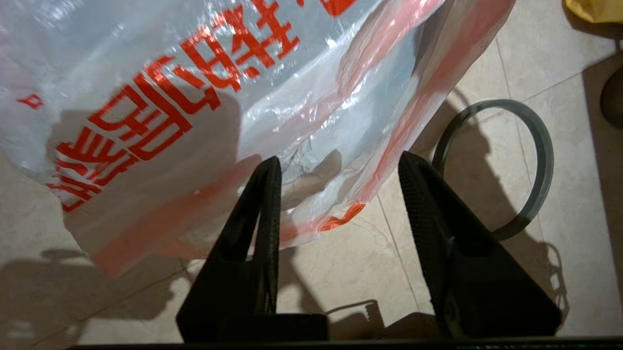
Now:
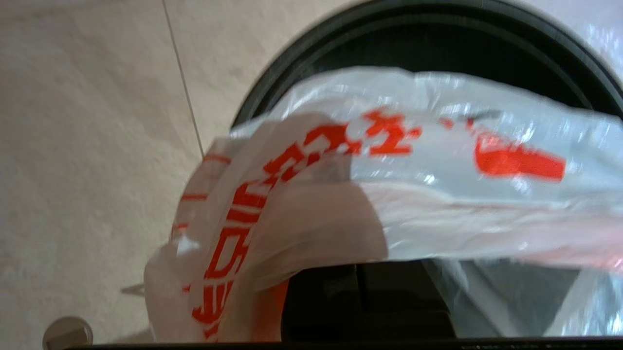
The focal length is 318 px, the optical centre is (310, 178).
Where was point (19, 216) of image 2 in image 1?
out of view
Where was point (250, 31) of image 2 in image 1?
out of view
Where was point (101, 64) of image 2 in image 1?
out of view
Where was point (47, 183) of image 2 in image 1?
out of view
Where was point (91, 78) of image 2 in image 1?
out of view
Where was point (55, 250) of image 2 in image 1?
out of view
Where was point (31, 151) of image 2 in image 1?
out of view
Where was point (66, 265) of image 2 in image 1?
out of view
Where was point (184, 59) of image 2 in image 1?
out of view
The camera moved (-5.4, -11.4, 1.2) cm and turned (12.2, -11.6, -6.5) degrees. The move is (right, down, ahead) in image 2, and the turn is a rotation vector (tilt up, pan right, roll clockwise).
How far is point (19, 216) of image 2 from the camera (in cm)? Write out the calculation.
Same point in image 1: out of view, so can't triangulate
Depth by eye ≈ 40.3 cm
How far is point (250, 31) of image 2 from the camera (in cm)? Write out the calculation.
Same point in image 1: out of view, so can't triangulate
Depth by eye ≈ 44.4 cm
